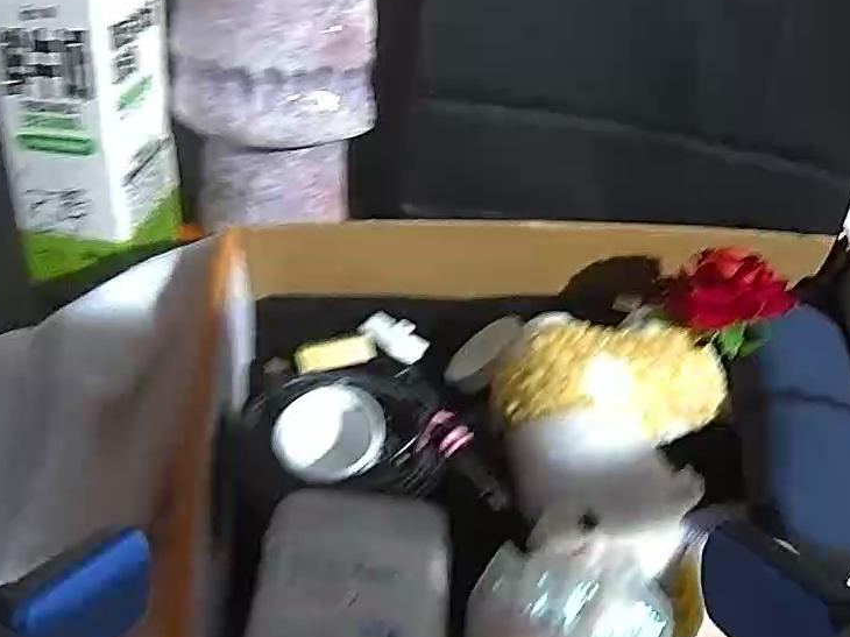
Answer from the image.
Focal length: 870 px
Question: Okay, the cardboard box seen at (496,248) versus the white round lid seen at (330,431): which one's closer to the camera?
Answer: the white round lid

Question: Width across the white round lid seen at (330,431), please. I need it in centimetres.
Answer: roughly 4.6cm

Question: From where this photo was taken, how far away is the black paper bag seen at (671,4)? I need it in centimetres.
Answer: roughly 41.0cm

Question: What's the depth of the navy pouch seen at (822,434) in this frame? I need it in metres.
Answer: roughly 0.338m

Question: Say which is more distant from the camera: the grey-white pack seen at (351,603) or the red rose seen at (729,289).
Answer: the red rose

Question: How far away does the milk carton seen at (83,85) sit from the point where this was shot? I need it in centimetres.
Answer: roughly 40.7cm

